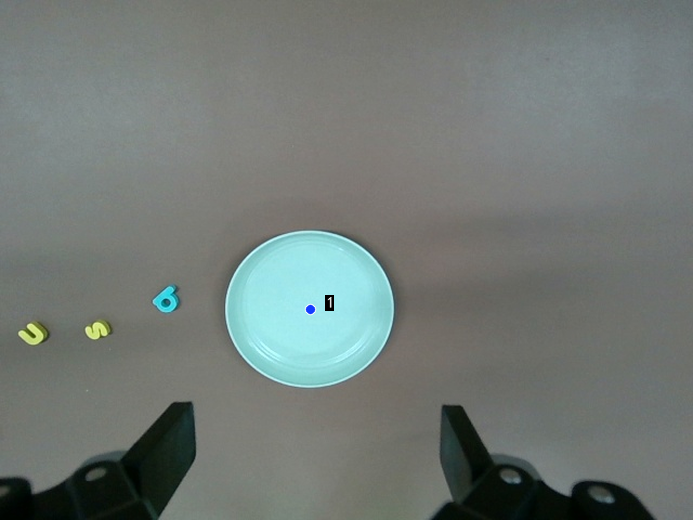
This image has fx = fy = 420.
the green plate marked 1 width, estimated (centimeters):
20.0
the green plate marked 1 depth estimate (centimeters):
51.5
